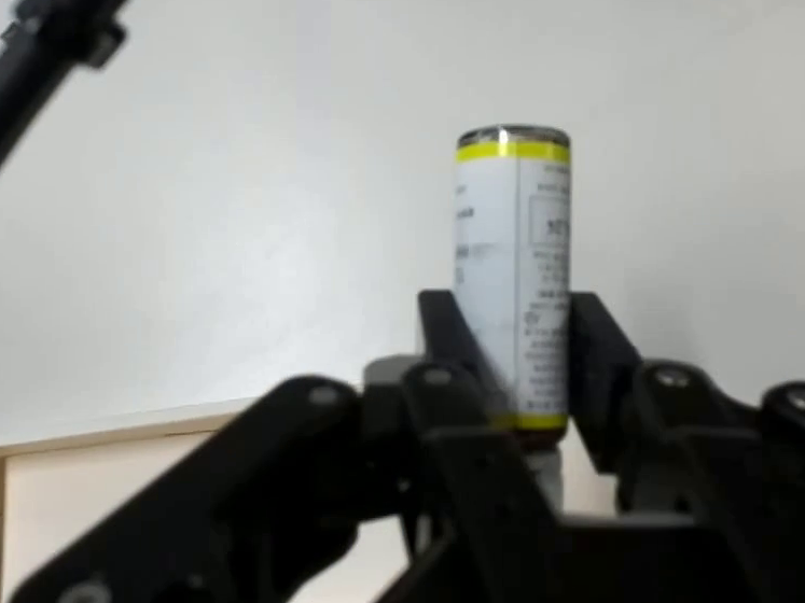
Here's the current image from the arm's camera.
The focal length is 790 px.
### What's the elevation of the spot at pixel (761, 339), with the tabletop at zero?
0.0 centimeters

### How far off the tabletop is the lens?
34.3 centimeters

